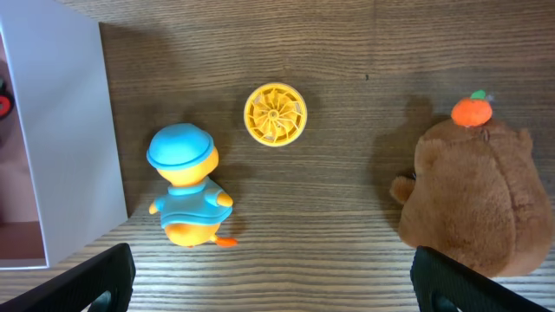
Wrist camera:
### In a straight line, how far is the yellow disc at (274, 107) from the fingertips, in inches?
6.0 inches

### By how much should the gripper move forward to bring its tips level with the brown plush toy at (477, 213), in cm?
7.2 centimetres

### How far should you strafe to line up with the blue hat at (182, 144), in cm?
Left by 7.2 centimetres

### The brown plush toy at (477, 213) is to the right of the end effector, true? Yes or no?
Yes

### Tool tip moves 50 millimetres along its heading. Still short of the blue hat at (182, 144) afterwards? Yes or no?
Yes

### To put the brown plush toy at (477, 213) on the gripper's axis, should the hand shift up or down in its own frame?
Down

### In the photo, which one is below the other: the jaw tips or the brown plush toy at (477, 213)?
The jaw tips

